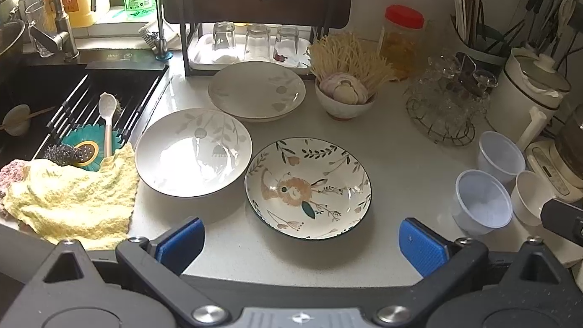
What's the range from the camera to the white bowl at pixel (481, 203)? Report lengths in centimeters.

49.2 cm.

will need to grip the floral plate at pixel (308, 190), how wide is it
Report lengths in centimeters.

18.0 cm.

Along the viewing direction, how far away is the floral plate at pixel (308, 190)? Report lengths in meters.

0.461 m.

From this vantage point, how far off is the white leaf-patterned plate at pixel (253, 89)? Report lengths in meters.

0.620 m.

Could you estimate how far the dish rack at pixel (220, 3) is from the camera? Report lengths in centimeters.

59.0 cm.

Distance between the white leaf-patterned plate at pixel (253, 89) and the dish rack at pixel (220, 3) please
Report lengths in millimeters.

201 mm.

